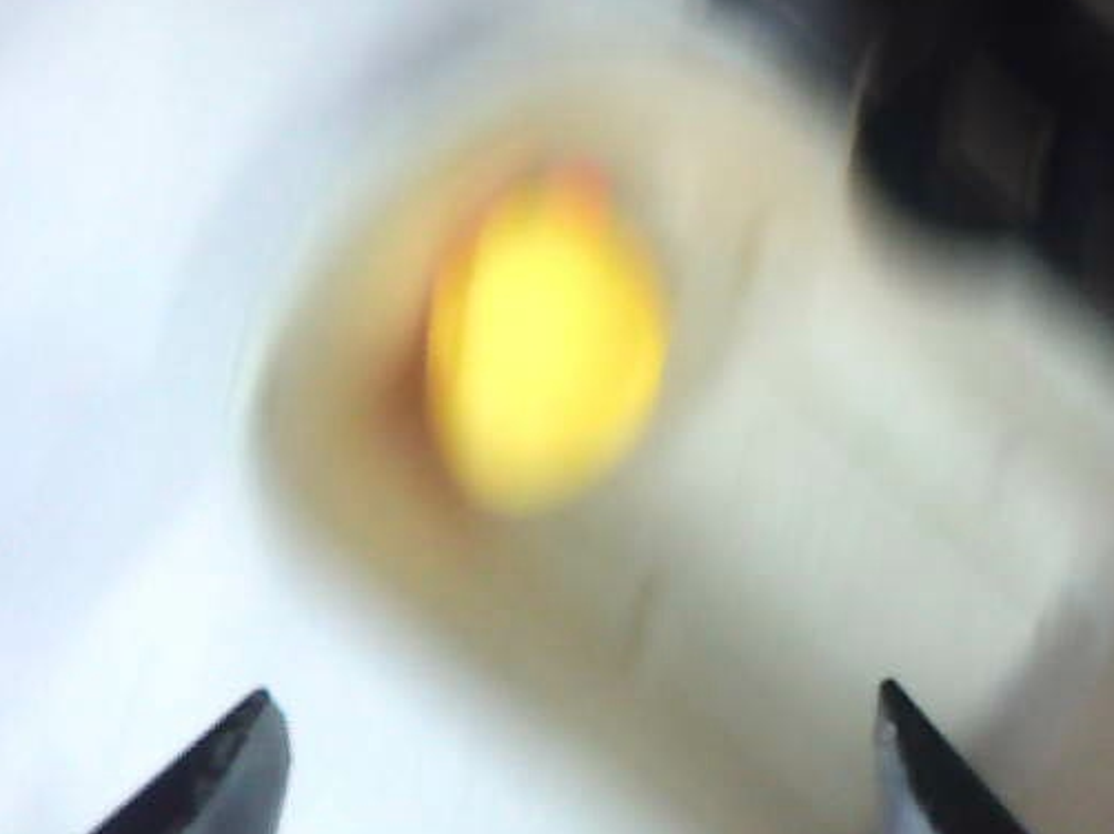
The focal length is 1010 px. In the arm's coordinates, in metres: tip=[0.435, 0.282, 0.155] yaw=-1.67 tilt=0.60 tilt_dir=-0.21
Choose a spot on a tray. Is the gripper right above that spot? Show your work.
Tray: at (1028, 664)
Going straight down, the gripper lands at: (607, 507)
Offset right in the image ≈ 0.089 m
Offset up in the image ≈ -0.032 m
Image right, in the arm's axes = (cos(yaw), sin(yaw)) = (cos(-1.67), sin(-1.67)) = (-0.099, -0.995)
Image up, in the arm's axes = (-sin(yaw), cos(yaw)) = (0.995, -0.099)
Move = offset right * image right + offset up * image up = 0.089 * (-0.099, -0.995) + (-0.032) * (0.995, -0.099) = (-0.041, -0.085) m
Target = tip + move = (0.435, 0.282) + (-0.041, -0.085) = (0.394, 0.197) m
Distance to move = sqrt((-0.041)^2 + (-0.085)^2) = 0.094 m
Lined up (within 0.02 m)? 0.094 >= 0.02, so no
